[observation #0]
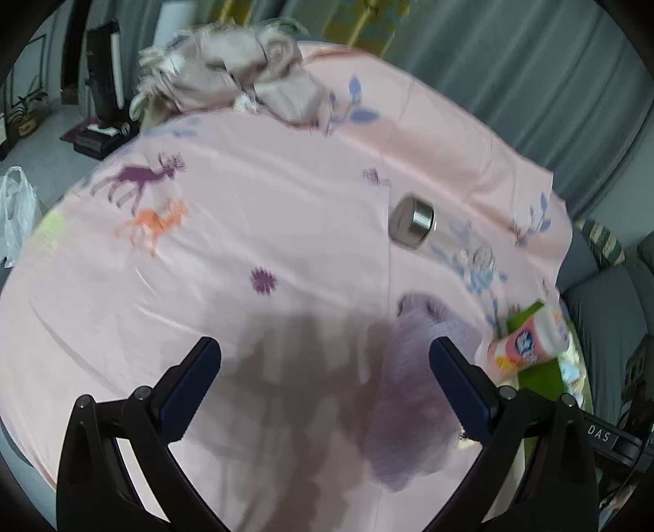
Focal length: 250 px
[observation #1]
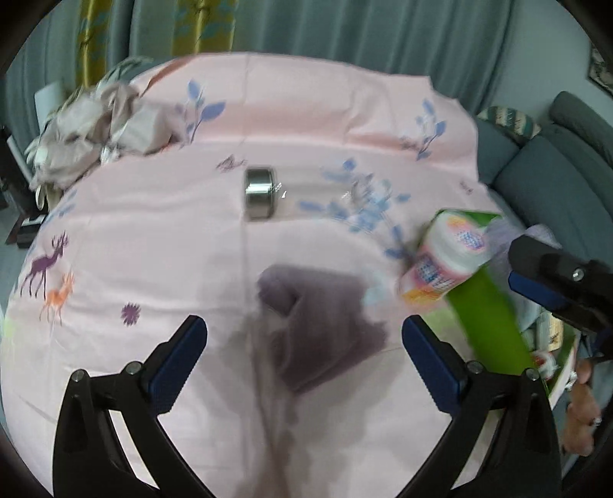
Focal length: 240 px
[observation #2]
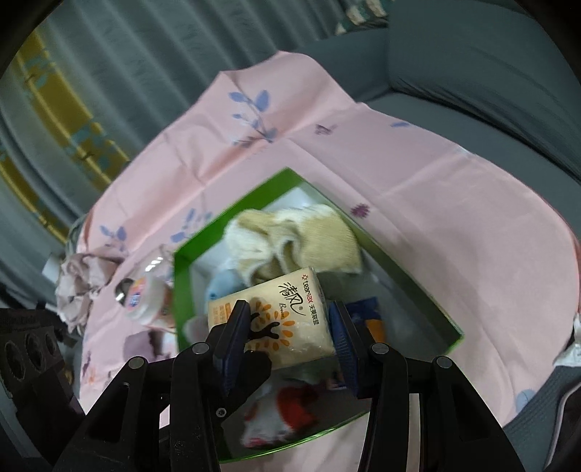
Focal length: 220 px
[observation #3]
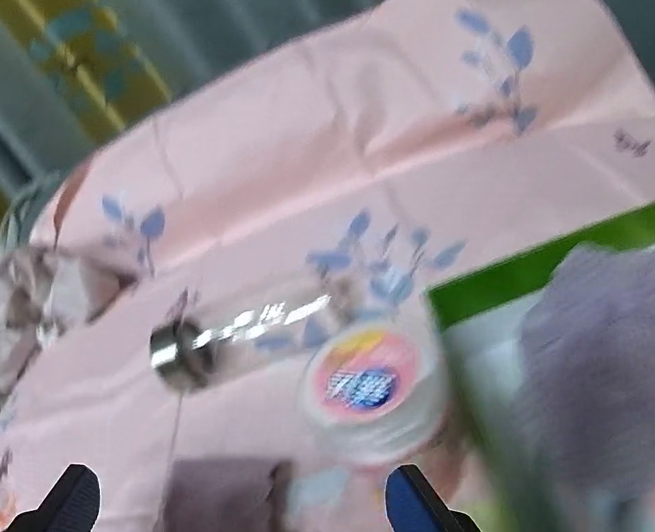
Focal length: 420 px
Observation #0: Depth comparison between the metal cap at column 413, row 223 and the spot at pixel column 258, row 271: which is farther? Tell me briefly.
I'd go with the metal cap at column 413, row 223.
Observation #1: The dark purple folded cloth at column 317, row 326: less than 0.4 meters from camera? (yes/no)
yes
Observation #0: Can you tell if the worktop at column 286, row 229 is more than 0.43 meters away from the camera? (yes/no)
no
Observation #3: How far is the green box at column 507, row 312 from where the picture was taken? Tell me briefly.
Approximately 0.253 meters.
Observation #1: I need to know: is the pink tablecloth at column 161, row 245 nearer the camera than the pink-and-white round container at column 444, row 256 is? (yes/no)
no
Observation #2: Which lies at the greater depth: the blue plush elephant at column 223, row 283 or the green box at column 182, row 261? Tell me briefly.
The green box is further away.
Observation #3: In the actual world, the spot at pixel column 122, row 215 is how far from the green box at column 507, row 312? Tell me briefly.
My estimate is 0.546 meters.
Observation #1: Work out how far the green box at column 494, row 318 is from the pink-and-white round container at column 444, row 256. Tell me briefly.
About 0.101 meters.
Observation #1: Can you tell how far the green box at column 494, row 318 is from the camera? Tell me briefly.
0.180 meters or so.
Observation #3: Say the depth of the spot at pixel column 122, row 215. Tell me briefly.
Maybe 0.584 meters.
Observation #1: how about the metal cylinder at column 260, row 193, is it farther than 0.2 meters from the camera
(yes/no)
yes
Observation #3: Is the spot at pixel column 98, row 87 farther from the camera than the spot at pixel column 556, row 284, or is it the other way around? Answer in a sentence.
The spot at pixel column 98, row 87 is the farther one.
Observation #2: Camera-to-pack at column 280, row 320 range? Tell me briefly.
Roughly 0.116 meters from the viewpoint.
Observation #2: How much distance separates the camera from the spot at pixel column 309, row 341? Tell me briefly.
0.108 meters.
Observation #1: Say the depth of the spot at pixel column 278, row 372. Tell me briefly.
Maybe 0.177 meters.
